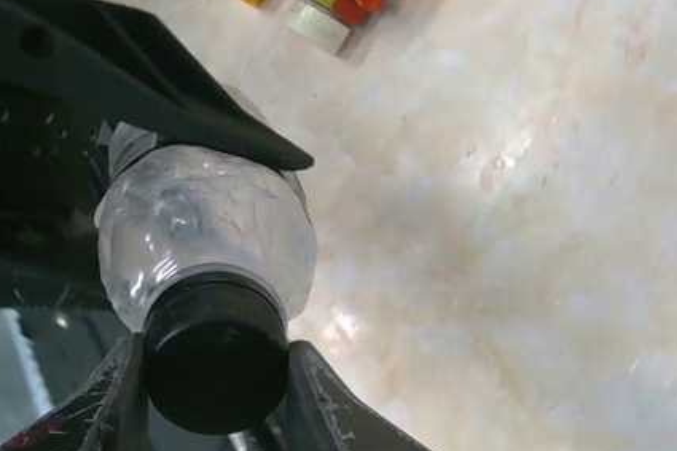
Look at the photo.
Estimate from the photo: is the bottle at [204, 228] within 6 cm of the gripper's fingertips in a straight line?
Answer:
Yes
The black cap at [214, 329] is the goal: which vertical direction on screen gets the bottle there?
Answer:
Down
